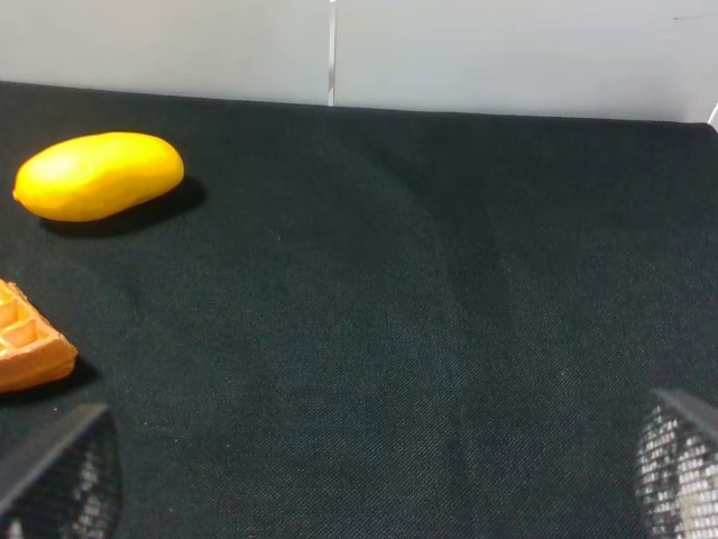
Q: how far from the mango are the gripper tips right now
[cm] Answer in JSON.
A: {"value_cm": 39.8}
